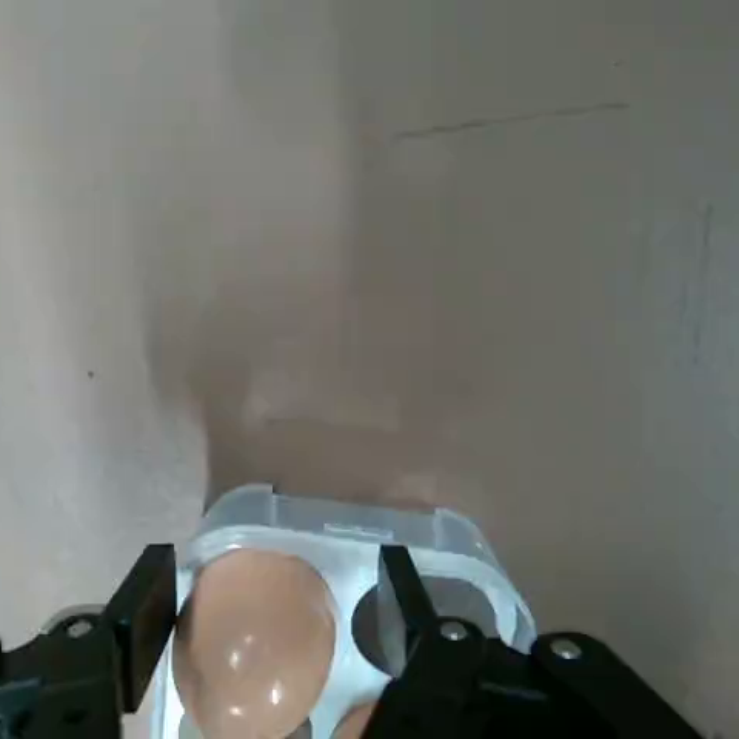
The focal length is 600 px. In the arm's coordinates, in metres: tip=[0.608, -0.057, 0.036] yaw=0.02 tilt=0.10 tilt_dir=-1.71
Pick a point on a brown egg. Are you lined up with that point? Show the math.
Brown egg: pixel (257, 624)
Spot straight below the gripper: (280, 571)
Offset right in the image ≈ -0.003 m
Offset up in the image ≈ 0.000 m
Image right, in the arm's axes = (cos(yaw), sin(yaw)) = (cos(0.02), sin(0.02)) = (1.000, 0.020)
Image up, in the arm's axes = (-sin(yaw), cos(yaw)) = (-0.020, 1.000)
Move = offset right · image right + offset up · image up = -0.003 · (1.000, 0.020) + 0.000 · (-0.020, 1.000) = (-0.003, 0.000) m
New position = tip + move = (0.608, -0.057) + (-0.003, 0.000) = (0.605, -0.057) m
Distance to move = √((-0.003)² + 0.000²) = 0.003 m
Lined up (within 0.02 m)? 0.003 < 0.02, so yes
